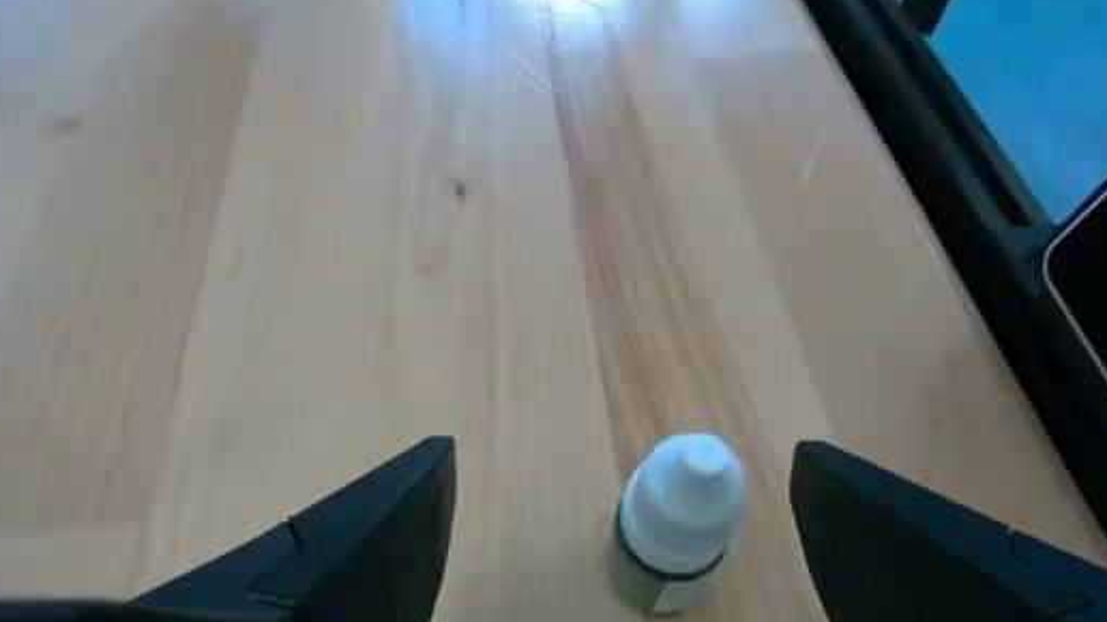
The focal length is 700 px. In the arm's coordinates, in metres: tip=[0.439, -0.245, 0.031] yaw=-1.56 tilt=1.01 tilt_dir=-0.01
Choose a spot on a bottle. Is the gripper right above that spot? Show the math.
Bottle: at (681, 524)
Where the gripper would land: (613, 508)
Offset right in the picture ≈ 0.008 m
Offset up in the picture ≈ -0.012 m
Picture right, in the arm's axes = (cos(yaw), sin(yaw)) = (cos(-1.56), sin(-1.56)) = (0.011, -1.000)
Picture up, in the arm's axes = (-sin(yaw), cos(yaw)) = (1.000, 0.011)
Move = offset right × picture right + offset up × picture up = 0.008 × (0.011, -1.000) + (-0.012) × (1.000, 0.011) = (-0.012, -0.008) m
Goal = tip + move = (0.439, -0.245) + (-0.012, -0.008) = (0.427, -0.253) m
Length of the move = √((-0.012)² + (-0.008)²) = 0.014 m
Lined up (within 0.02 m)? 0.014 < 0.02, so yes
